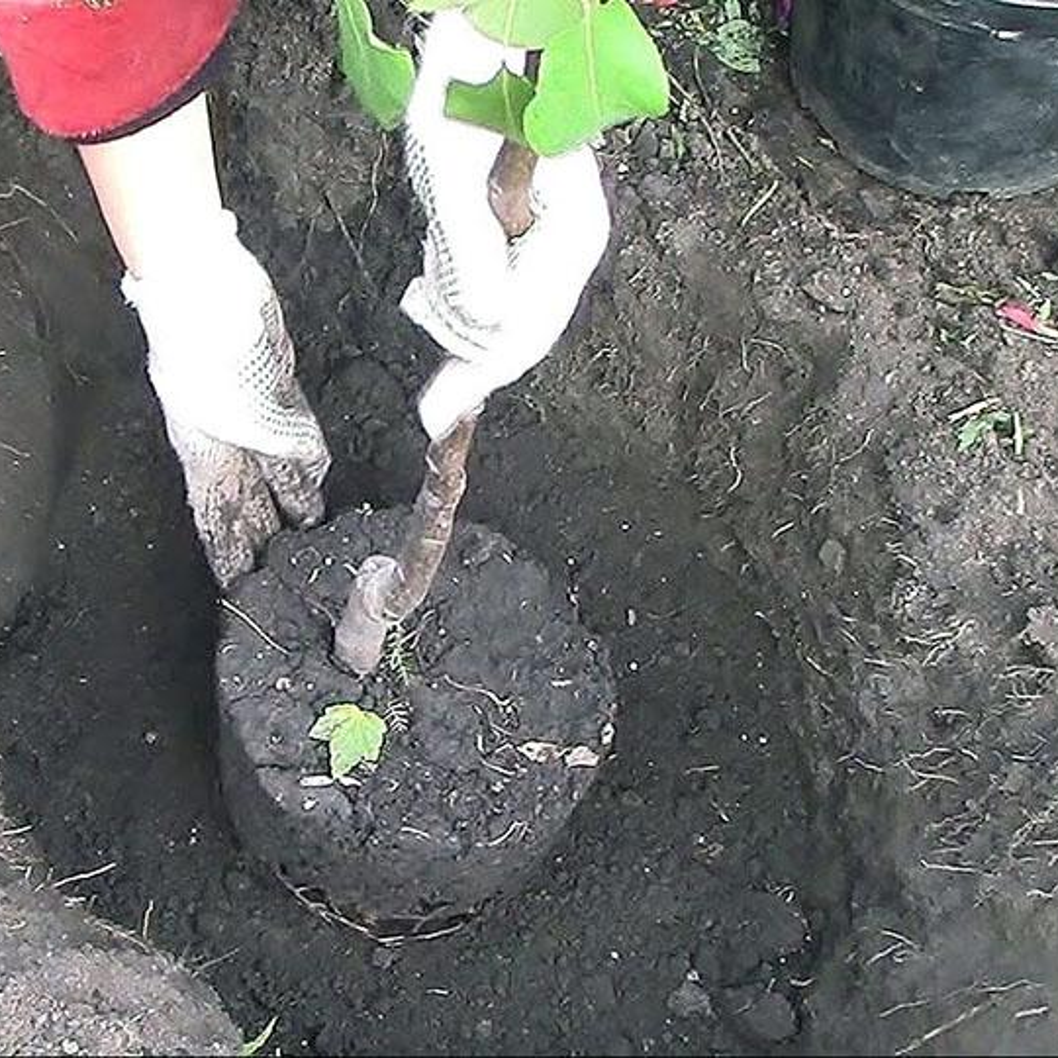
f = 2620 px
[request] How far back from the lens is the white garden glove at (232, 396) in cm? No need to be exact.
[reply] 133 centimeters.
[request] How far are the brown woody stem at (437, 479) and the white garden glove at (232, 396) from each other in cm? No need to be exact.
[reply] 16 centimeters.
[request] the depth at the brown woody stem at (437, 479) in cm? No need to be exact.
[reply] 122 centimeters.
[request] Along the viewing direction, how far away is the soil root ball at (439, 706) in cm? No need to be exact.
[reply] 138 centimeters.
